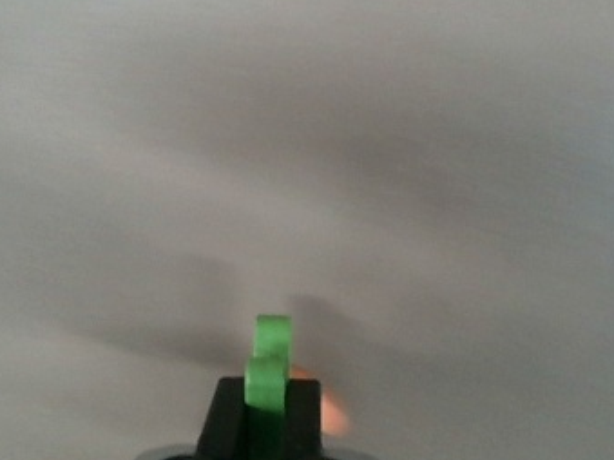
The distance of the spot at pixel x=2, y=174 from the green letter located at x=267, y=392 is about 88 millimeters.
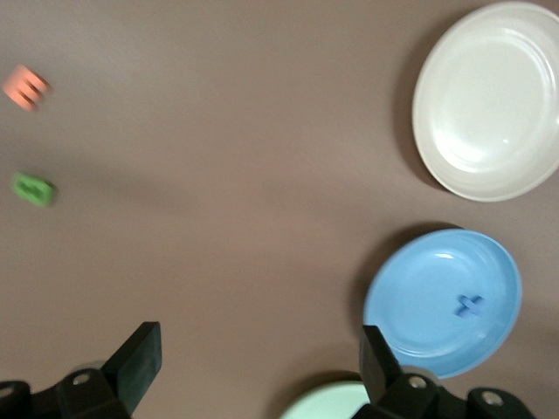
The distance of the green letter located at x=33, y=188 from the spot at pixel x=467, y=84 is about 463 millimeters.
